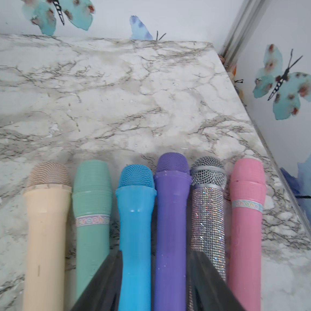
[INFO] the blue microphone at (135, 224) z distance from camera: 20 cm
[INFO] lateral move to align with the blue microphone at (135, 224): left by 2 cm
